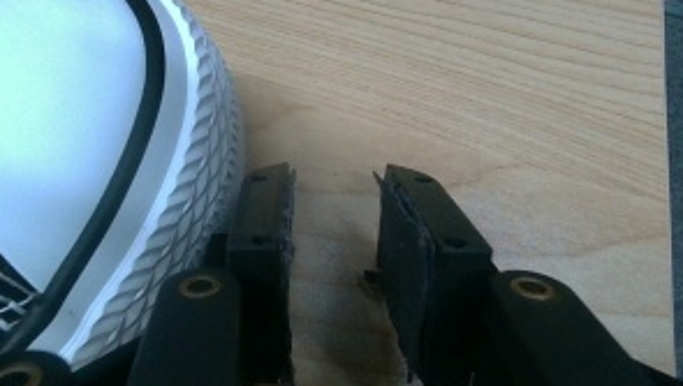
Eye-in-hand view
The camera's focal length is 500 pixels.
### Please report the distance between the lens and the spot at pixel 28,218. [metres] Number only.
0.07

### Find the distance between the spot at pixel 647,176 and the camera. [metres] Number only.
0.13

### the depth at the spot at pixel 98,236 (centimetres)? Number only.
7

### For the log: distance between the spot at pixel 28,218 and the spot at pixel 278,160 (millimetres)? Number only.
66

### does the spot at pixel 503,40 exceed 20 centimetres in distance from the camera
No.

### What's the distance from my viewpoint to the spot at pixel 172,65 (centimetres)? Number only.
8

